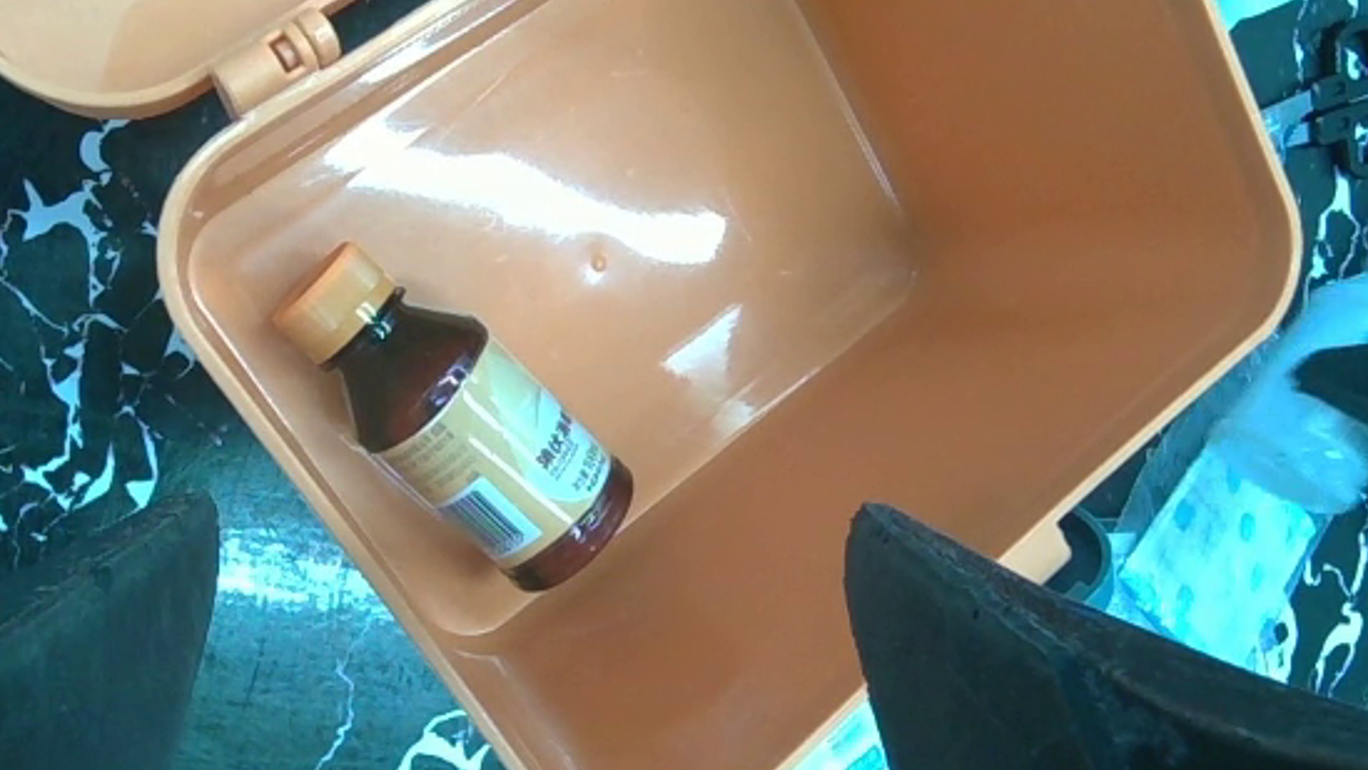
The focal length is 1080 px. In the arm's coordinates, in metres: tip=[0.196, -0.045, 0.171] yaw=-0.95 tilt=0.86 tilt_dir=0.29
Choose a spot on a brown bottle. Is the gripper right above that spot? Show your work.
Brown bottle: pixel (464, 427)
Spot straight below the gripper: (348, 424)
Offset right in the image ≈ 0.025 m
Offset up in the image ≈ 0.001 m
Image right, in the arm's axes = (cos(yaw), sin(yaw)) = (cos(-0.95), sin(-0.95)) = (0.582, -0.813)
Image up, in the arm's axes = (-sin(yaw), cos(yaw)) = (0.813, 0.582)
Move = offset right × image right + offset up × image up = 0.025 × (0.582, -0.813) + 0.001 × (0.813, 0.582) = (0.015, -0.020) m
Goal = tip + move = (0.196, -0.045) + (0.015, -0.020) = (0.211, -0.065) m
Distance to move = √(0.015² + (-0.020)²) = 0.025 m
Lined up (within 0.02 m)? 0.025 ≥ 0.02, so no
